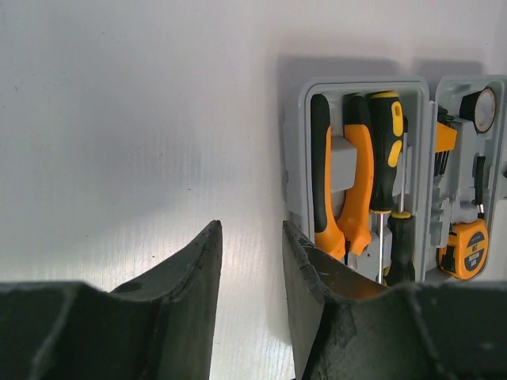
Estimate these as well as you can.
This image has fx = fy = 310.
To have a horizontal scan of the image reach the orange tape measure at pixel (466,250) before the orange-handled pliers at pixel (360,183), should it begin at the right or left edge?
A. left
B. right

B

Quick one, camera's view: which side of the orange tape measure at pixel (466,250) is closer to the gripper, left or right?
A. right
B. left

B

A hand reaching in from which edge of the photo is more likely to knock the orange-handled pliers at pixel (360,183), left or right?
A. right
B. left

A

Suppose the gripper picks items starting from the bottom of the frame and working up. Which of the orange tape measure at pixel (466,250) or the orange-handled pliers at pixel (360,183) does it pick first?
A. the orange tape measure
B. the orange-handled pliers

A

